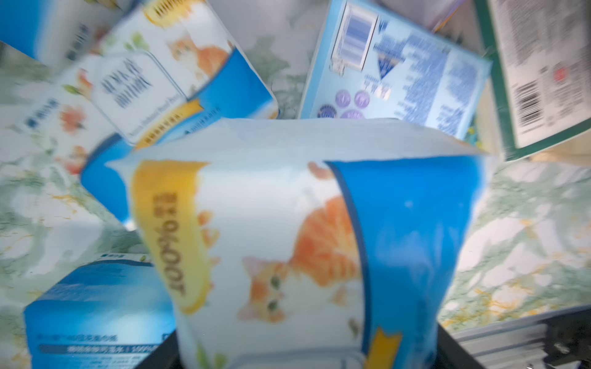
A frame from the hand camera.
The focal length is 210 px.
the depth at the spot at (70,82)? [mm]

112

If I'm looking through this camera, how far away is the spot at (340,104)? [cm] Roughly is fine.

15

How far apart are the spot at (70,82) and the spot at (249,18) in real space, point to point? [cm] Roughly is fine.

13

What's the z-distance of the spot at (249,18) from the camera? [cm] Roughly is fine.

18

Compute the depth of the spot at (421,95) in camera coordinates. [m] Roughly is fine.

0.15

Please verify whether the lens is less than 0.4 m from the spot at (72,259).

yes

